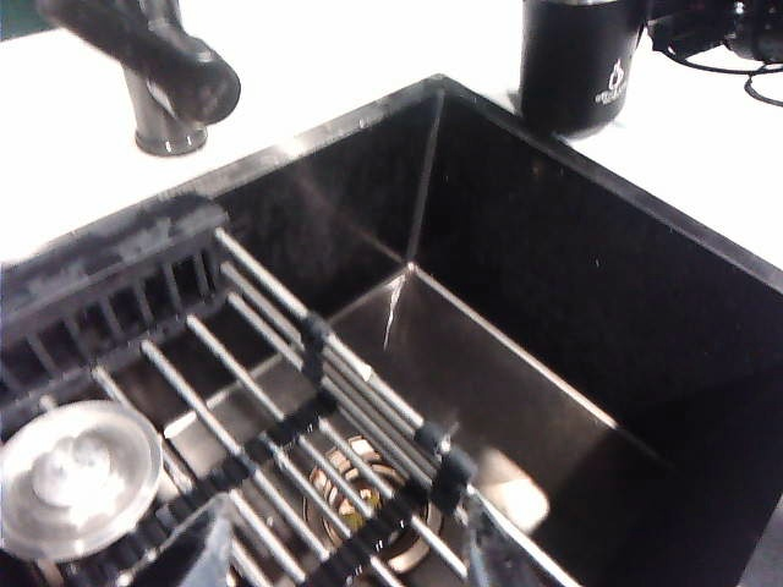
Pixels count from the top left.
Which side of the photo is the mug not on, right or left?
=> Left.
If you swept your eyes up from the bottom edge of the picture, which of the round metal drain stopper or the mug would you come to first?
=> The round metal drain stopper.
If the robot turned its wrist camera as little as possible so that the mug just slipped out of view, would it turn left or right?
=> Left.
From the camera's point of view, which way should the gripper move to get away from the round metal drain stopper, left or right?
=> Right.
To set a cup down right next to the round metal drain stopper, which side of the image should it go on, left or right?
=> Left.
